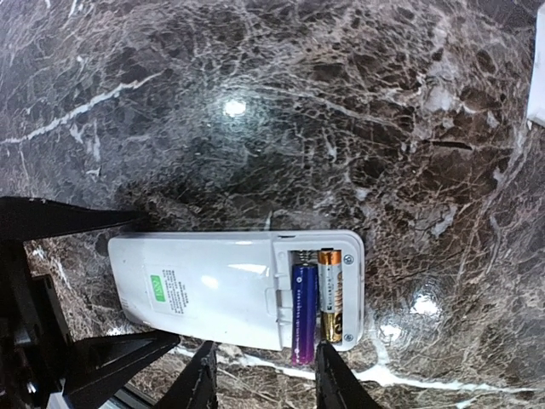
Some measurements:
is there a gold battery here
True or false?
True.
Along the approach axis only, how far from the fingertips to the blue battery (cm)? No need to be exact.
2
